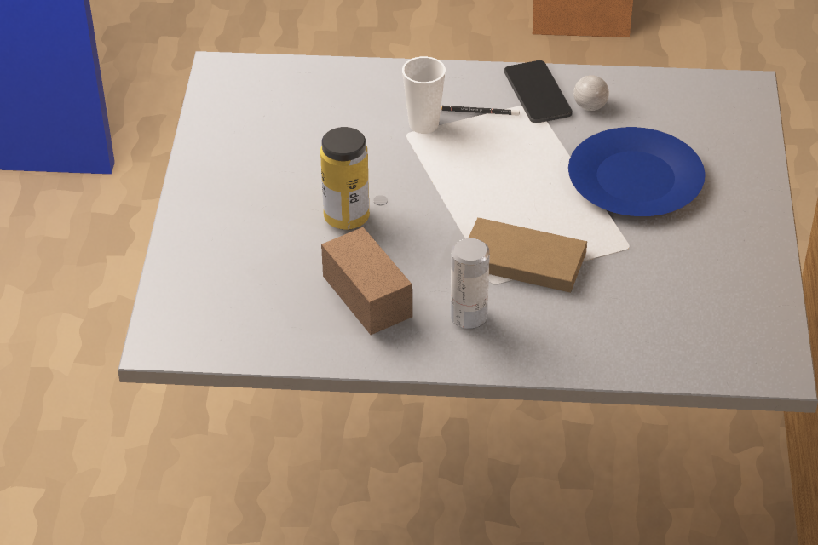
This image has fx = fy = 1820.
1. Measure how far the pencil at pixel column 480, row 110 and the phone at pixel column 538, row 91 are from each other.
It's about 0.11 metres.
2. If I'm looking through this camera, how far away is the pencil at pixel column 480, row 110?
It's about 2.93 metres away.
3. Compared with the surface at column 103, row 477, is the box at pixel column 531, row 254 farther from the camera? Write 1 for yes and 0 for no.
0
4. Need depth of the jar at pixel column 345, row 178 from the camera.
I'd say 2.66 metres.
